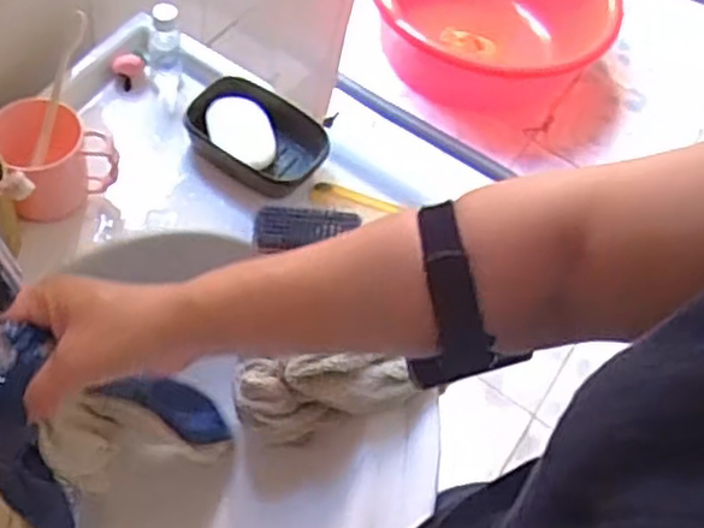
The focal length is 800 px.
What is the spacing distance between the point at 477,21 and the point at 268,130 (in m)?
1.43

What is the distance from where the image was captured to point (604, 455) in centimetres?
23.1

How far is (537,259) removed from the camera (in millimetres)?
430

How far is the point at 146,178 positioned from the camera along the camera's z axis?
1165 mm

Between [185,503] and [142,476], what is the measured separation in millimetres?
44

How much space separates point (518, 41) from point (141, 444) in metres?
1.65

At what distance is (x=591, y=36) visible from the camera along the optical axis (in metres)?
2.08

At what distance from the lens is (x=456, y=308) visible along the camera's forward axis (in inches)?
18.46

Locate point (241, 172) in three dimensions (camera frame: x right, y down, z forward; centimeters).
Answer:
(-10.2, -8.3, 71.7)

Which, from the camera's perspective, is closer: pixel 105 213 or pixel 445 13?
pixel 105 213

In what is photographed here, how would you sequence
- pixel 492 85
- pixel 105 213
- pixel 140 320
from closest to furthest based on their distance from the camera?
1. pixel 140 320
2. pixel 105 213
3. pixel 492 85

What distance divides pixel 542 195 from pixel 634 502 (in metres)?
0.23

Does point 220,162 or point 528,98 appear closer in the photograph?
point 220,162

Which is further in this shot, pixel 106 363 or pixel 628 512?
pixel 106 363

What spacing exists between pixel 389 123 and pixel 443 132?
126 mm

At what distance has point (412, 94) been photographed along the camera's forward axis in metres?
1.88

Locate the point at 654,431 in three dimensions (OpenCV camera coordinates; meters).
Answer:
(0.078, 0.043, 0.226)

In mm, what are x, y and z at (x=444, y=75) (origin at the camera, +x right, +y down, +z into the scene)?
(207, -440, 1885)

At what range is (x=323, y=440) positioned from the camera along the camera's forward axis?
2.150 feet

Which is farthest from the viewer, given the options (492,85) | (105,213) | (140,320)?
(492,85)

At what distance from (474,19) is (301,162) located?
1422 mm

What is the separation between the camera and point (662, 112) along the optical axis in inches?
86.42

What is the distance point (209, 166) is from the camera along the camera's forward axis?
74.0 cm
